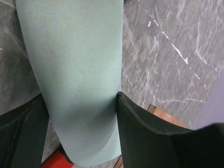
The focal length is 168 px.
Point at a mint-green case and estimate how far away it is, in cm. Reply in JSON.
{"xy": [69, 40], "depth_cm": 9.7}
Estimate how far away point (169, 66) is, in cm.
29.5
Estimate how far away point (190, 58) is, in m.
0.34
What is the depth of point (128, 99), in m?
0.12
